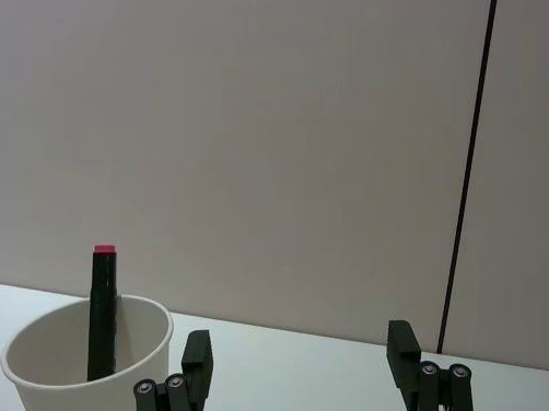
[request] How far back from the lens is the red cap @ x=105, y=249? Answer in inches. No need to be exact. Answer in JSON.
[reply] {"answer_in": 11}
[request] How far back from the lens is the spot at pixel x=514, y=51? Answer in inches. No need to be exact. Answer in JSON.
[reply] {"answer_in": 12}
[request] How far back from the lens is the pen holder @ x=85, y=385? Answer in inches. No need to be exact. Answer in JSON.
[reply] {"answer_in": 8}
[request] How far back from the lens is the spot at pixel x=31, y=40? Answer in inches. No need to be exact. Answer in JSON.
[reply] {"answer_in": 16}
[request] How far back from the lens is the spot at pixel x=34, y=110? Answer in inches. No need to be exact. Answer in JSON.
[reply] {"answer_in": 17}
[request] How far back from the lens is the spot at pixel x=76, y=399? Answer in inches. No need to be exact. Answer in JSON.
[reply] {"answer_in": 8}
